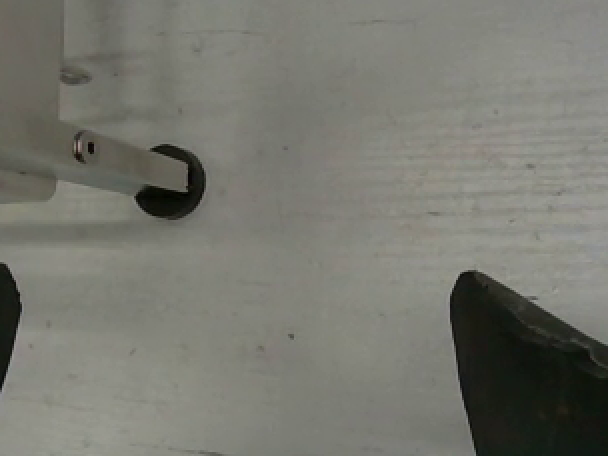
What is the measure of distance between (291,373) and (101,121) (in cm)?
10.7

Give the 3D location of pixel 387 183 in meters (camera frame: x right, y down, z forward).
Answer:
(0.024, -0.013, 0.231)

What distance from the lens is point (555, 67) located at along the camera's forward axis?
217 mm

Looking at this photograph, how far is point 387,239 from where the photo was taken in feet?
0.753

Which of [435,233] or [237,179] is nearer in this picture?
[435,233]

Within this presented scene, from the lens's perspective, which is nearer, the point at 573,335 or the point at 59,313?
the point at 573,335

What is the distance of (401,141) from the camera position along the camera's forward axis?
230mm

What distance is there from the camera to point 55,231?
0.269 metres

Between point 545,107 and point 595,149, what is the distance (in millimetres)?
17

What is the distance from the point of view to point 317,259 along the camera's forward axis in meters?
0.236

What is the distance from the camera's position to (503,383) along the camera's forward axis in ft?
0.403

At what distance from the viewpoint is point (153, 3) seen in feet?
0.858

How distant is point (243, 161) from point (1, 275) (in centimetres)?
11.4

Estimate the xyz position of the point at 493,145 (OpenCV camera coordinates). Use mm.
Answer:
(53, -23, 221)

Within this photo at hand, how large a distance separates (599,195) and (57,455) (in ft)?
0.623

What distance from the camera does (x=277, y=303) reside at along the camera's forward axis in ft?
0.786

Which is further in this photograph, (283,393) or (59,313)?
(59,313)

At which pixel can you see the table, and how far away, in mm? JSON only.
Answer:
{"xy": [525, 13], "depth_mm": 220}
